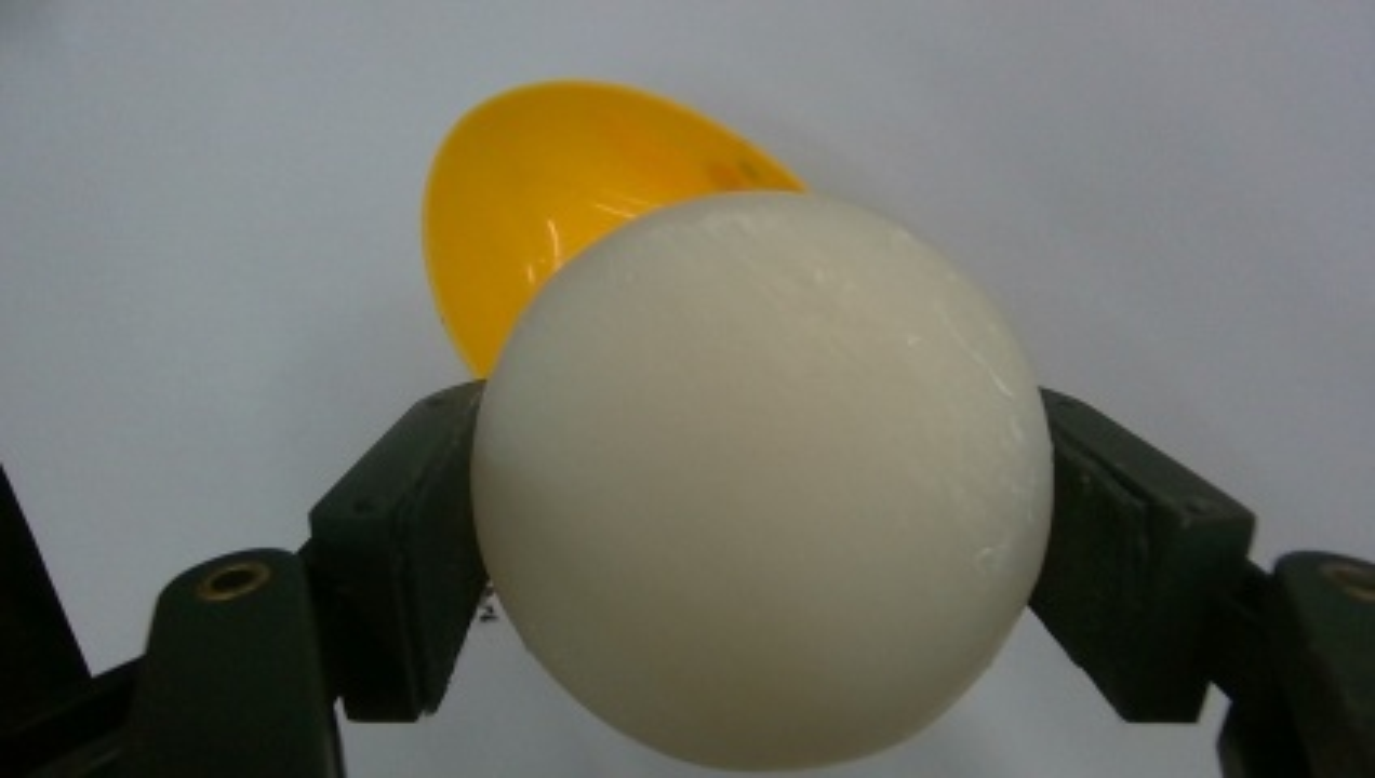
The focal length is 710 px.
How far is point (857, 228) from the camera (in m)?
0.08
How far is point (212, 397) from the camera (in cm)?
21.7
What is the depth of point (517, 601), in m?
0.09
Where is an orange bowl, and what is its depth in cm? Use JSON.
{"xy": [536, 212], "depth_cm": 17.1}
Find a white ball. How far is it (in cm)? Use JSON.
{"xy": [763, 487], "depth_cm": 7.5}
